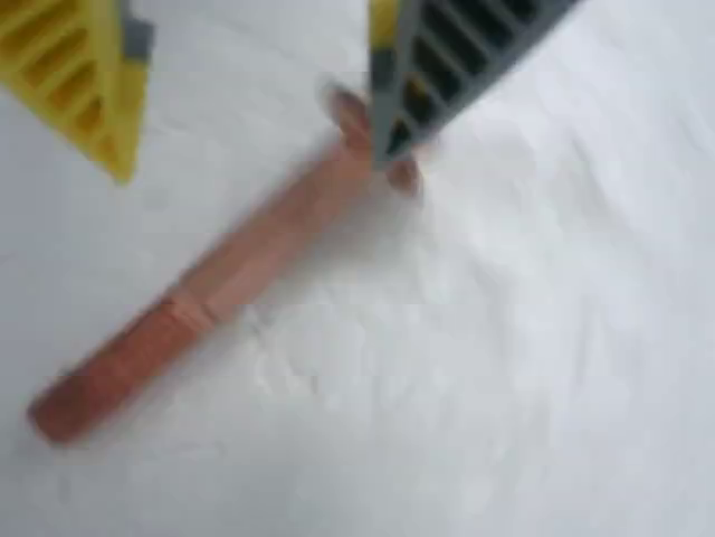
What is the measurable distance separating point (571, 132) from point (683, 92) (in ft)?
0.119

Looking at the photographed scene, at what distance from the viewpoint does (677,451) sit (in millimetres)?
195

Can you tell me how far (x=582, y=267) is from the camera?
0.175 m

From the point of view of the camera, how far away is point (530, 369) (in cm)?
18.4

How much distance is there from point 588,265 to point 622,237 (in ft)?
0.047

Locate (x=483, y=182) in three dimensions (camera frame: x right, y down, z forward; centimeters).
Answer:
(4.6, -2.6, 16.8)

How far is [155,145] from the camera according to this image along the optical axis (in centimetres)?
16.6

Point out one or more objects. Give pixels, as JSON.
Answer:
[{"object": "copper-coloured metal bolt", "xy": [213, 291]}]

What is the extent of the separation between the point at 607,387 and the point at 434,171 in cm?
10.2

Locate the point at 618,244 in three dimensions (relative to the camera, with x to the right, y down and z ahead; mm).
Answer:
(92, -6, 172)

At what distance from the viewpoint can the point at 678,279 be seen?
175 millimetres

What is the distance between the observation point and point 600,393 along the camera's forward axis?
0.615 ft

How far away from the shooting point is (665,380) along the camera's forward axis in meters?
0.186

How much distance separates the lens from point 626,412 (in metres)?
0.190
